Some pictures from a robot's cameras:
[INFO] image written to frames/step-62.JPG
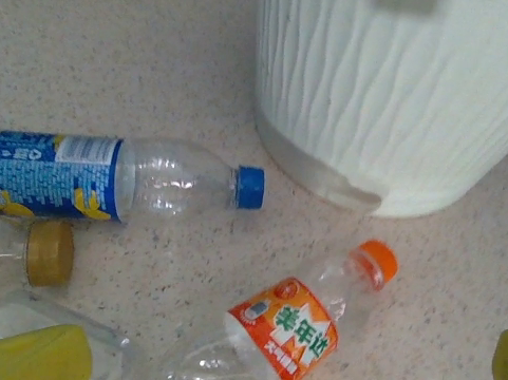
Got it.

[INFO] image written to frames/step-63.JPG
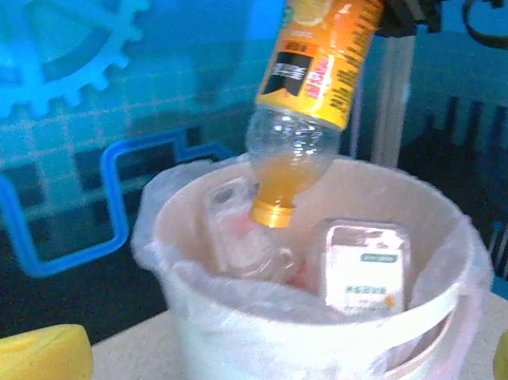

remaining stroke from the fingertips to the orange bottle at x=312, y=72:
20.0 centimeters
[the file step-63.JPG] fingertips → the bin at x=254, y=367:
17.6 centimeters
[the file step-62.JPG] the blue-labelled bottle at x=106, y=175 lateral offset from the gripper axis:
Left: 11.5 centimeters
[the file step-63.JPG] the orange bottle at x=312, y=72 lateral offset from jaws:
Right: 1.2 centimeters
